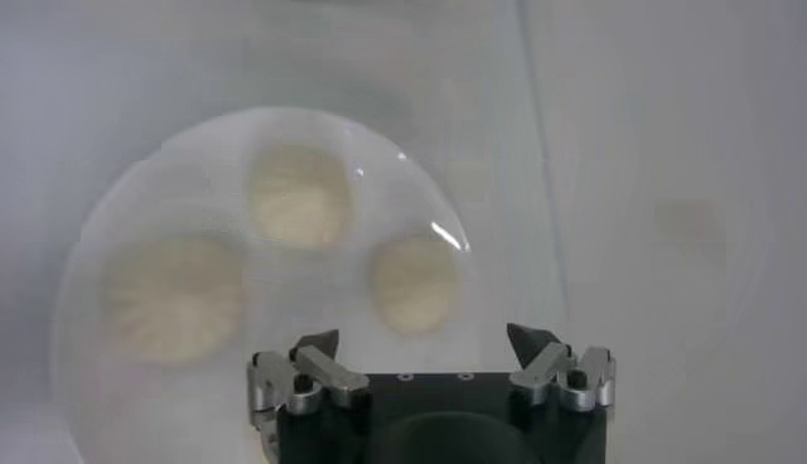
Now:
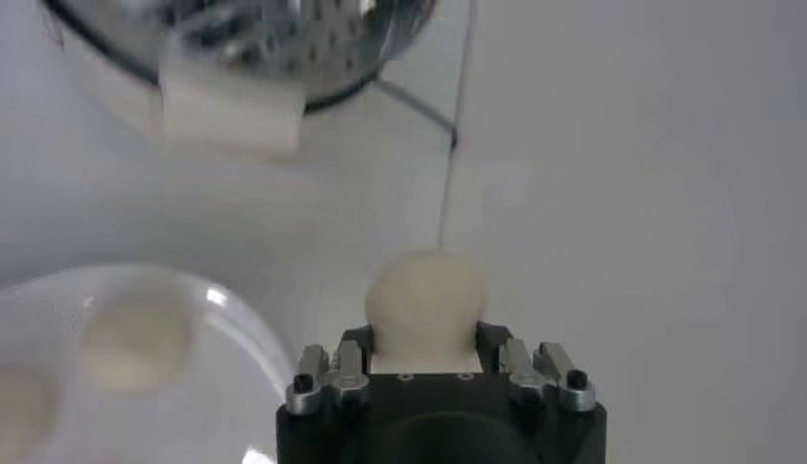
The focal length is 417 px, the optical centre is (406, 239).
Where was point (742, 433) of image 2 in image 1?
out of view
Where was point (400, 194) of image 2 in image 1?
[487, 36]
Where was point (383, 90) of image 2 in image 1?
out of view
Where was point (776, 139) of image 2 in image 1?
out of view
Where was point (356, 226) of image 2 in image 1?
[458, 72]
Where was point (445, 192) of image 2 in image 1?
[526, 30]
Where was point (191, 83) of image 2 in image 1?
out of view
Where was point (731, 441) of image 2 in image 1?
out of view
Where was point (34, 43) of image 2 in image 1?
out of view
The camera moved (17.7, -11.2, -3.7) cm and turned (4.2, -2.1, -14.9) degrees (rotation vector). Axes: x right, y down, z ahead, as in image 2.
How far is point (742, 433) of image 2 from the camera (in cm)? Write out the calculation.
In image 1: out of view, so can't triangulate
Estimated depth ≈ 83.8 cm
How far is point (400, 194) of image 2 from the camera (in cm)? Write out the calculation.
In image 1: (487, 36)
Lens distortion: small
With the camera's turn undone = (487, 36) rotated by (-4.2, 2.1, 14.9) degrees = (545, 99)
Disparity in x = 545 − 400 = 145 px
Pixels from centre = 545 − 406 = 139 px
Depth = (focal length × move right − pixels from centre × move ahead) / disparity = (417 × 17.7 − 139 × (-3.7)) / 145 = (7380.9 − (-514.3)) / 145 = 7895.2 / 145 = 54.4 cm
